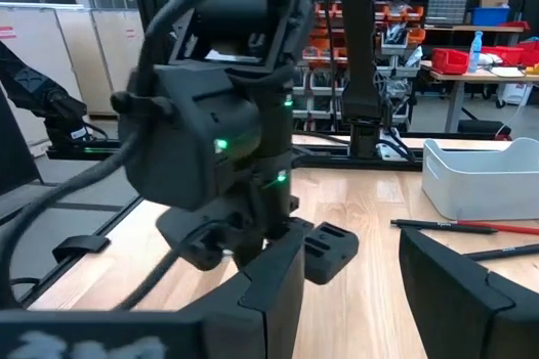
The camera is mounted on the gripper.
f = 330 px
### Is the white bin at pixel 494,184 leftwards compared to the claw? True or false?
false

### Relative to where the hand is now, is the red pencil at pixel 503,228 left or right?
right

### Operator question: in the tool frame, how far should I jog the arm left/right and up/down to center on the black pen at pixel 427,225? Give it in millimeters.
right 140mm; down 158mm

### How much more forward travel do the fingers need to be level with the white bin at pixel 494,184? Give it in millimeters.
around 323mm

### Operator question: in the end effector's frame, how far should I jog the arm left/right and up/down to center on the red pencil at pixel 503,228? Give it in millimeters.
right 244mm; down 160mm

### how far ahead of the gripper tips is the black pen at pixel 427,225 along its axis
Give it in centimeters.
around 31.7cm

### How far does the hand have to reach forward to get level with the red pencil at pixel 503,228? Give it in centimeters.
around 31.1cm

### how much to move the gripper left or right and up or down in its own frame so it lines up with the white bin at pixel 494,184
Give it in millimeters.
right 225mm; down 99mm

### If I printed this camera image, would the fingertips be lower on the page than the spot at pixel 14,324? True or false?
false

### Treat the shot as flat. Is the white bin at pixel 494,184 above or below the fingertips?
above

